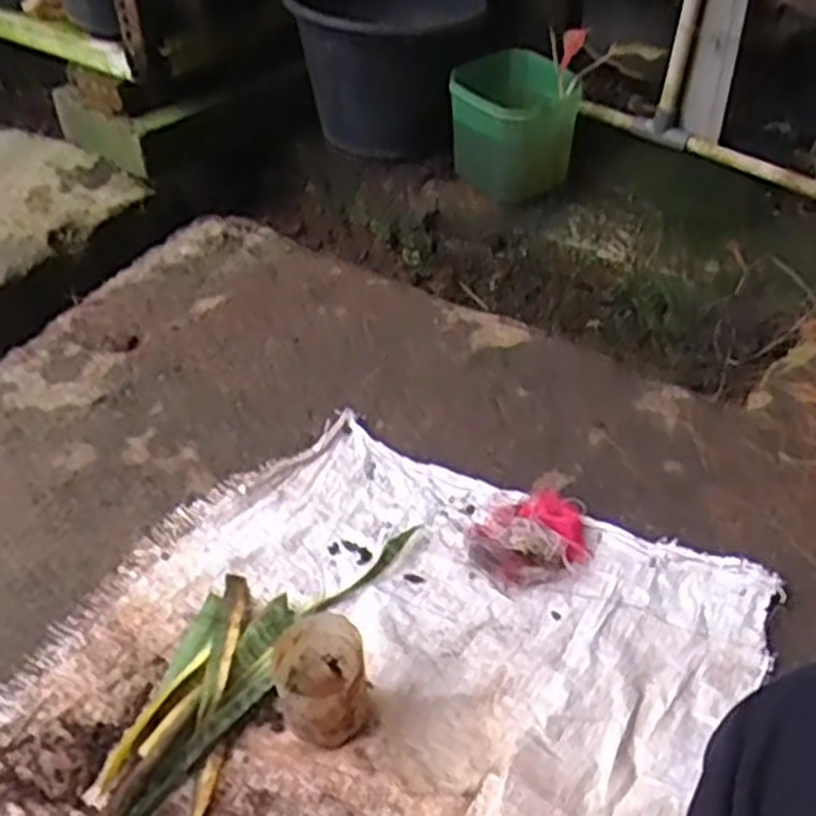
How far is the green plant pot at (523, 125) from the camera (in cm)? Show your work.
Edge pixels: (514, 48), (514, 204)
Physical size ≈ 22.3 cm
Size in the image = 204 − 48 = 156 px
Focal length ≈ 900 px
Depth = focal length × physical size / size in the image = 900 × 22.3 / 156 = 128.7 cm
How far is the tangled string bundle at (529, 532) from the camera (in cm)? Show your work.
Edge pixels: (471, 557), (584, 517)
Physical size ≈ 11.3 cm
Size in the image = √((584 − 471)² + (557 − 517)²) = 120 px
Depth = focal length × physical size / size in the image = 900 × 11.3 / 120 = 84.8 cm
